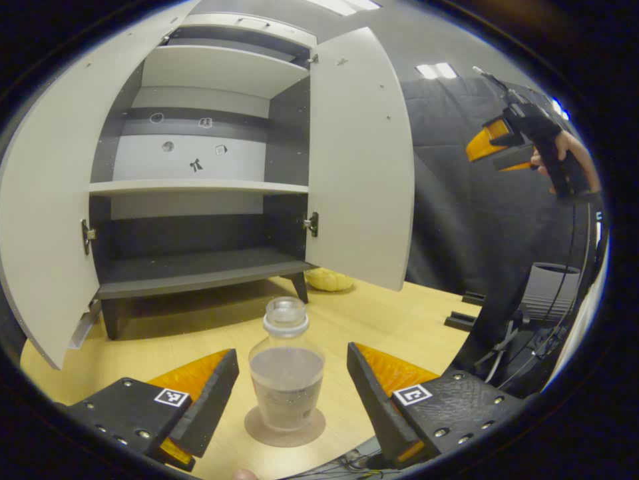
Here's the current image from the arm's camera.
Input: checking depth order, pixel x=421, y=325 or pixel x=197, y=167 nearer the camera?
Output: pixel x=421, y=325
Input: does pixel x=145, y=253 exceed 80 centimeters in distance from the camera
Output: nope
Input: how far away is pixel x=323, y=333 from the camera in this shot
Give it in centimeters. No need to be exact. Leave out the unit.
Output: 44
